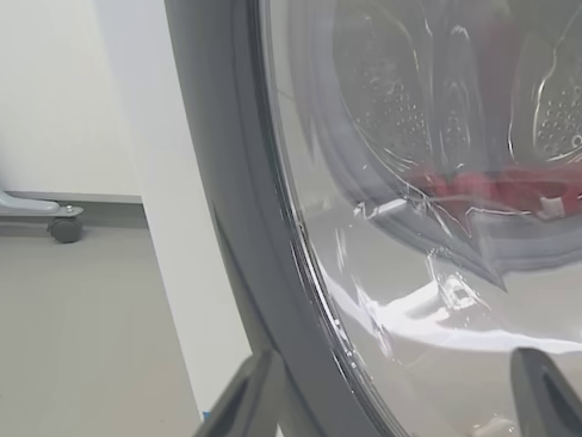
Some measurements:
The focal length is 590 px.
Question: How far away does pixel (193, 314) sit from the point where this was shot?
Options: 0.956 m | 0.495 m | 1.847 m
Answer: 0.495 m

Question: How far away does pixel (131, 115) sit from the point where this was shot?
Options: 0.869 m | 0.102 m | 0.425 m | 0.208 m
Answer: 0.425 m

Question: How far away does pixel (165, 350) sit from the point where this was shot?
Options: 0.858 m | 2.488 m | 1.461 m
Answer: 0.858 m

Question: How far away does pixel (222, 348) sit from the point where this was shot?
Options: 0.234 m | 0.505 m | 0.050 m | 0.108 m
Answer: 0.505 m

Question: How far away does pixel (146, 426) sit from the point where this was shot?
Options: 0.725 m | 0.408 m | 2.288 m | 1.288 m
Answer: 0.725 m

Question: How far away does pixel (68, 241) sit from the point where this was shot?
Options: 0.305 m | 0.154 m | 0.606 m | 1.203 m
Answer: 1.203 m

